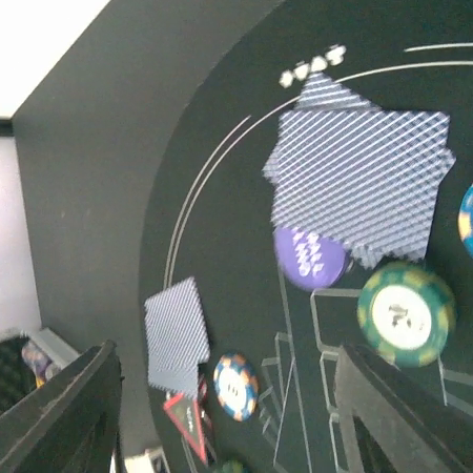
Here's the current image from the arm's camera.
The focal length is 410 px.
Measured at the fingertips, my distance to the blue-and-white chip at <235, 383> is 8.0 inches.
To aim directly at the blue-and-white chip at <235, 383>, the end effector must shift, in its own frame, down.
